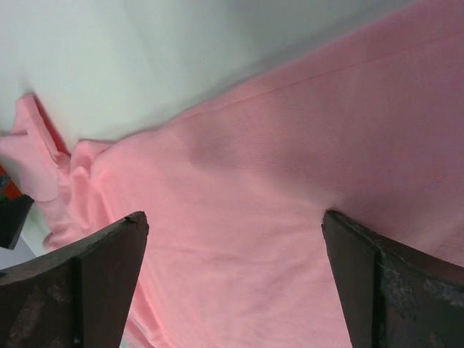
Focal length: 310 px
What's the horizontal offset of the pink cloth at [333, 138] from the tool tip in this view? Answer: 4.0 centimeters right
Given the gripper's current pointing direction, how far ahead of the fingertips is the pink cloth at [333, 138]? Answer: 1.2 centimeters
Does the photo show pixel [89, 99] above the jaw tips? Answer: yes
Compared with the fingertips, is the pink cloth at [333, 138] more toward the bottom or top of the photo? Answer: top
